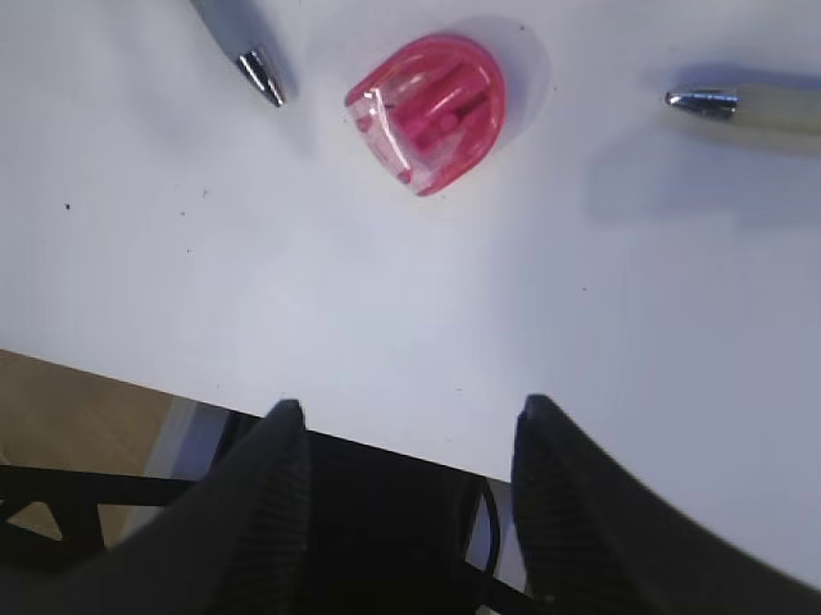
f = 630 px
If a tool sits on the left side of the pen at (753, 105) in the camera's view and pushes it sideways, will the pen at (753, 105) move away from the gripper?
yes

Which side of the pink sharpener at (426, 112), right or left in the camera view, faces away from the pen at (753, 105)?
left

